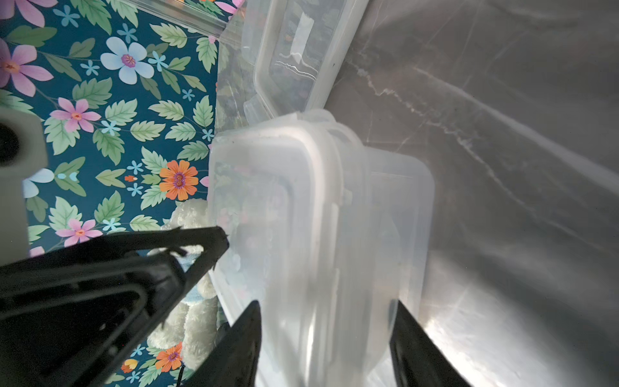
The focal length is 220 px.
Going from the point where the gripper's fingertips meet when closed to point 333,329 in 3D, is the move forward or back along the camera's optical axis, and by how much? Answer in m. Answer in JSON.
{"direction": "back", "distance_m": 0.024}

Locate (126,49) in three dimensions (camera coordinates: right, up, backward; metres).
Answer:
(-0.445, 0.304, -0.504)

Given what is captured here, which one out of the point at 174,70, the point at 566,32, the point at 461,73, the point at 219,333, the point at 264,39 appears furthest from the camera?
the point at 174,70

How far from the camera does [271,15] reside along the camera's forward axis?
266 millimetres

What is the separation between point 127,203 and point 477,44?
28.74 inches

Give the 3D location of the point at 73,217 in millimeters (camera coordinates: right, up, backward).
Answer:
(-569, -63, -505)

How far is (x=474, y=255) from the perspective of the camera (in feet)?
0.330

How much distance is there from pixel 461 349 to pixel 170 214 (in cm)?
70.6

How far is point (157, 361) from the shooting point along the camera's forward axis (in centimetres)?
65.0

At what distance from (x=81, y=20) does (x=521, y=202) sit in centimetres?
76.8

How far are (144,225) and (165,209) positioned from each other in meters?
0.063

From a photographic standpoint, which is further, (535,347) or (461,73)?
(461,73)

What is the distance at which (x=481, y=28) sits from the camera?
0.327 feet

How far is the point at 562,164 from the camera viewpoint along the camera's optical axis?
7.9 cm

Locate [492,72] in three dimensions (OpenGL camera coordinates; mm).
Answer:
(78, 49, -96)

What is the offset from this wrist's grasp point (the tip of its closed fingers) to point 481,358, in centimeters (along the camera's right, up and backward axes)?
(7.4, -2.1, -0.3)

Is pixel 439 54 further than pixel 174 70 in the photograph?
No

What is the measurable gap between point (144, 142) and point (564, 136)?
71.8 cm

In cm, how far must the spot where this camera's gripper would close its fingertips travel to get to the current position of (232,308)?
9.9

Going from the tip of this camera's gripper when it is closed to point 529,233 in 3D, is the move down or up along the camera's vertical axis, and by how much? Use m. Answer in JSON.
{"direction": "up", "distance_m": 0.034}

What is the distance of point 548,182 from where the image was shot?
8.2 centimetres

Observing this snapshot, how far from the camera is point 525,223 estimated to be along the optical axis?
0.087m

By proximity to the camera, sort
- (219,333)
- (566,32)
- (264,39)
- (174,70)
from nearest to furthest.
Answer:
1. (566,32)
2. (264,39)
3. (219,333)
4. (174,70)

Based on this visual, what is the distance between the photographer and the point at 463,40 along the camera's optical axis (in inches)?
4.14

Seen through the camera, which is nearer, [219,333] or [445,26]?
[445,26]

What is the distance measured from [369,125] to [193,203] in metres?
0.424

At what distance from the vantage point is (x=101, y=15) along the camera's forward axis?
1.548 ft
